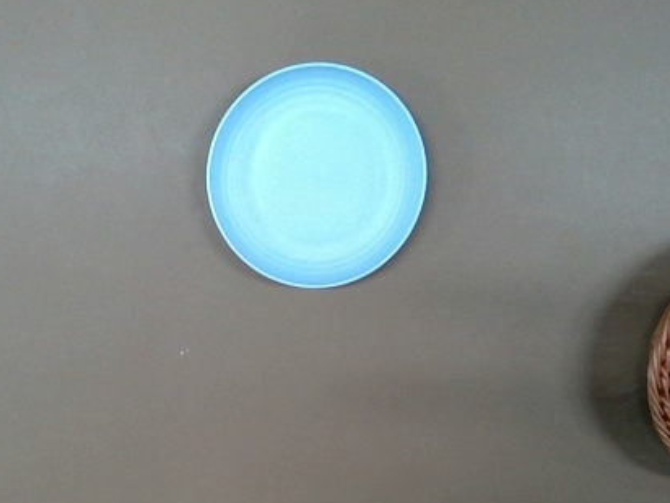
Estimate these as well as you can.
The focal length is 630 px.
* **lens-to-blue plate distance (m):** 0.588
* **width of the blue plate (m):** 0.198
